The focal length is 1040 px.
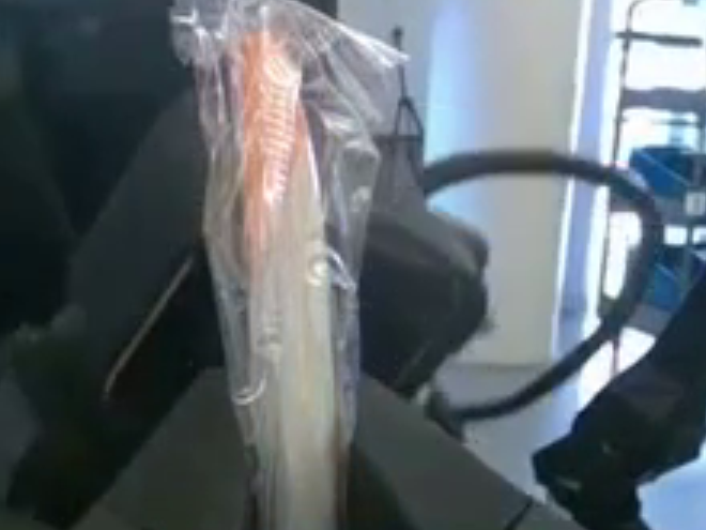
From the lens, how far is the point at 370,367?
158 millimetres

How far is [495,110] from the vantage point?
4614mm

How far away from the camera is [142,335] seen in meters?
0.147

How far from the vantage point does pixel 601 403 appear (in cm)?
73.7

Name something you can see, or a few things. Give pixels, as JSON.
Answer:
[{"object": "clear wrapper", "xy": [271, 258]}]

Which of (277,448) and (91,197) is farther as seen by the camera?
(91,197)

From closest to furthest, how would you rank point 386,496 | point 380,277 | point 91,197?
point 386,496
point 380,277
point 91,197

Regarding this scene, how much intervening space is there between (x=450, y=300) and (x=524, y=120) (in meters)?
4.532

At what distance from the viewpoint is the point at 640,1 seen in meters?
4.930

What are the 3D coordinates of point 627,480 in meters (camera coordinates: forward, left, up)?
(0.734, -0.179, -0.143)

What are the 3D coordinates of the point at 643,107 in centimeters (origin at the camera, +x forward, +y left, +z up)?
(496.0, -129.8, 72.2)

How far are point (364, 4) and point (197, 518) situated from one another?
477.9 centimetres

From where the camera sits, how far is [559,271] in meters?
4.465

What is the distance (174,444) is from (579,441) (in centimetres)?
68.7

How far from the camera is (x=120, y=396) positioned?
148 mm

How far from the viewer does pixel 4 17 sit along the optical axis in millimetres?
182

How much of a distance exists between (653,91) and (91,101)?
16.484ft

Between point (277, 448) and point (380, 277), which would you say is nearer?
point (277, 448)
